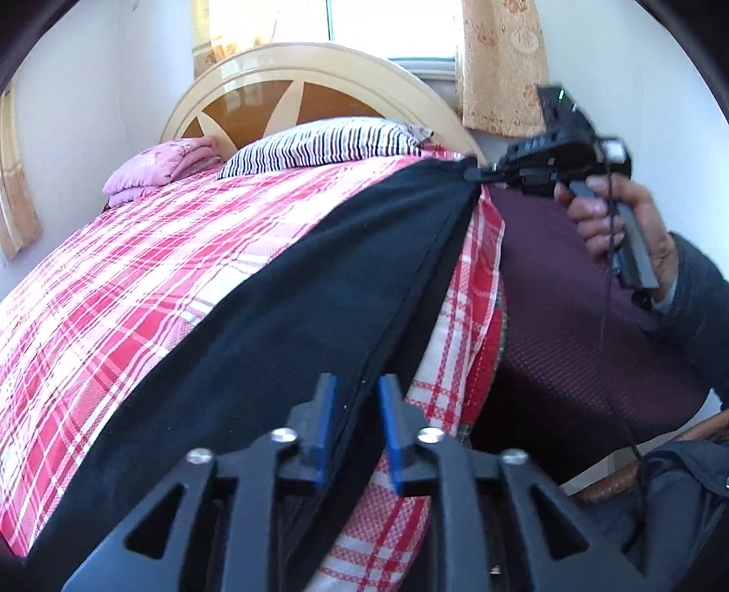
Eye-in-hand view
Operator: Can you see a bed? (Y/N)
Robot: Y.
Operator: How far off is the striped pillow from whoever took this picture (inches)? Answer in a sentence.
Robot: The camera is 24.6 inches from the striped pillow.
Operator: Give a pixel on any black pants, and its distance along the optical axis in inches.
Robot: (292, 292), 7.4 inches
